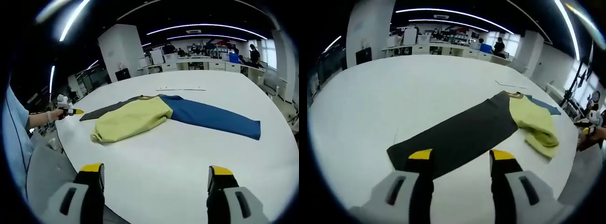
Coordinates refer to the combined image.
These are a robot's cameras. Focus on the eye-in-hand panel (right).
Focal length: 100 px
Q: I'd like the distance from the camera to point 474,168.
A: Approx. 6.3 in
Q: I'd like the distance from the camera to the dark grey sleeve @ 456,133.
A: Approx. 8.4 in
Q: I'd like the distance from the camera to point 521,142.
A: Approx. 8.7 in
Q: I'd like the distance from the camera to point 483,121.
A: Approx. 10.0 in
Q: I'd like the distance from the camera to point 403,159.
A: Approx. 5.5 in
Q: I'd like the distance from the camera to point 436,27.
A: Approx. 162.7 in
